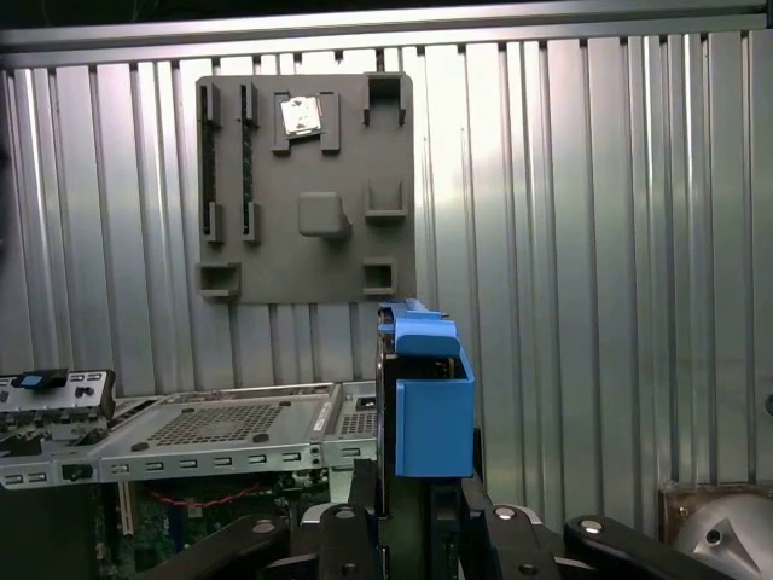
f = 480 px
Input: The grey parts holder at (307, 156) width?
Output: Roughly 200 mm.
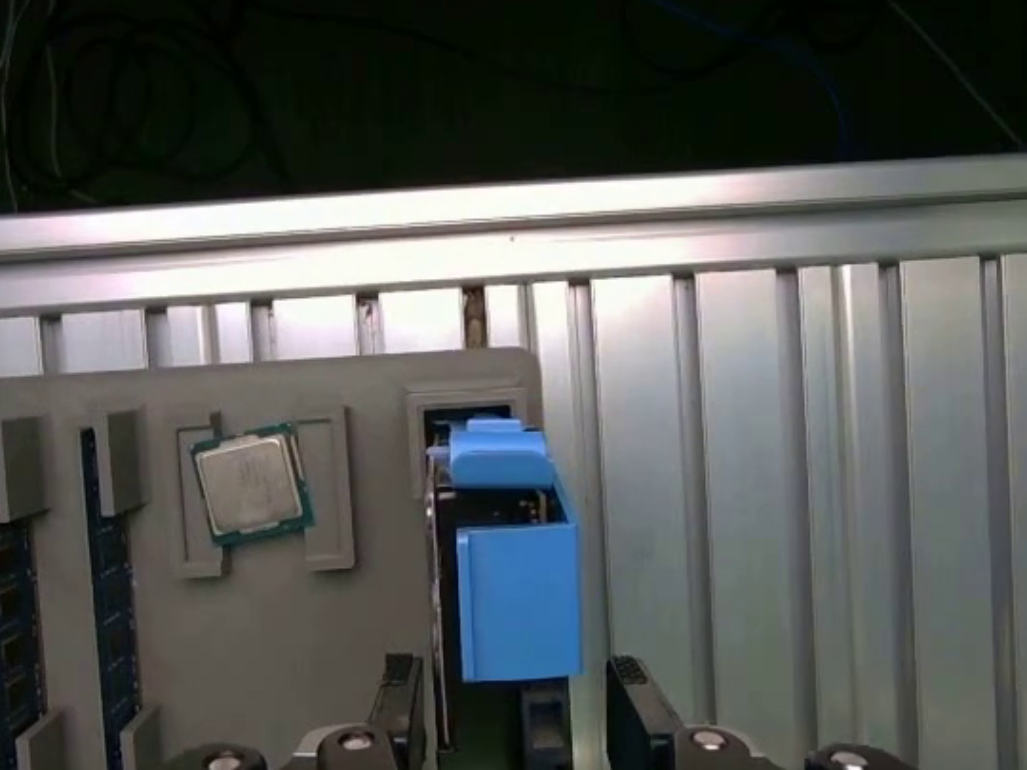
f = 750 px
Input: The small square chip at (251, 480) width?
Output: Roughly 35 mm.
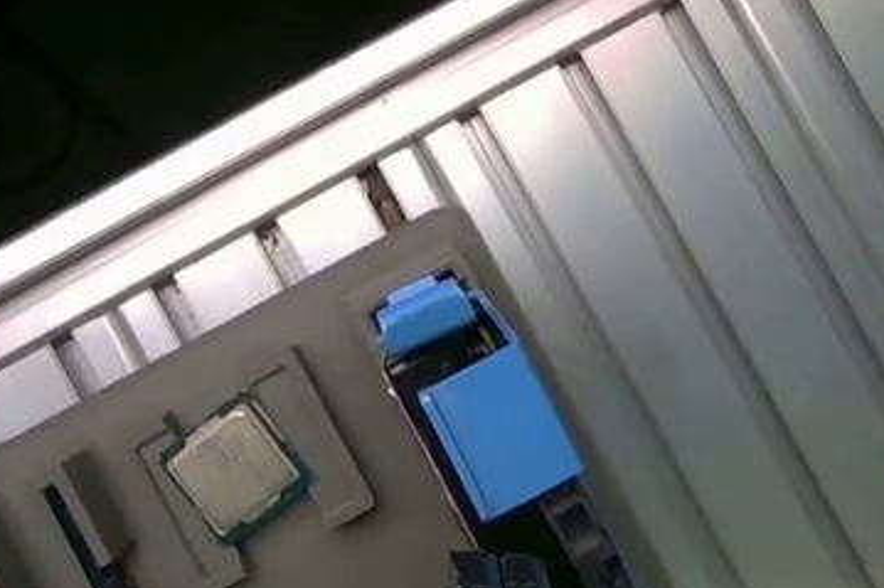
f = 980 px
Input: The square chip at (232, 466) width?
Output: Roughly 35 mm.
